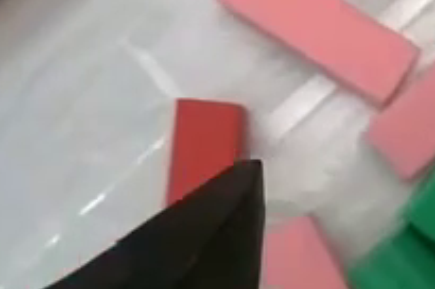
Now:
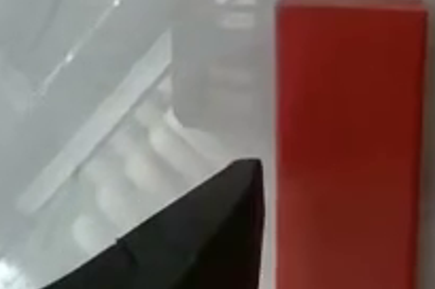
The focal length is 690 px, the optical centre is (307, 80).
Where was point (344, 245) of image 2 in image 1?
hidden
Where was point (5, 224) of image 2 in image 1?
[15, 228]
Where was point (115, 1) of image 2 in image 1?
[100, 106]
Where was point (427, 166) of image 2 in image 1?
hidden
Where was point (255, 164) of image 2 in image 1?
on the gripper
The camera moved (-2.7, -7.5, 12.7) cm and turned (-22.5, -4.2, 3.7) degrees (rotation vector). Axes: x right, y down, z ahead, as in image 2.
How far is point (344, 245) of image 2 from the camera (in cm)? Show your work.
In image 1: hidden, so can't triangulate
Depth by eye ≈ 12.0 cm
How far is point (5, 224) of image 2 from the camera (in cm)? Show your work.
In image 1: (15, 228)
Lens distortion: small
Without the rotation = (15, 228) rotated by (22.5, 4.2, -3.7) degrees = (77, -30)
Disparity in y = -30 - 224 = -254 px
Pixels from centre = -30 - 80 = -110 px
Depth = (focal length * move down - pixels from centre * move ahead) / disparity = (690 * (-7.5) - (-110) * 12.7) / (-254) = (-5175 - (-1397)) / (-254) = -3778 / (-254) = 14.9 cm
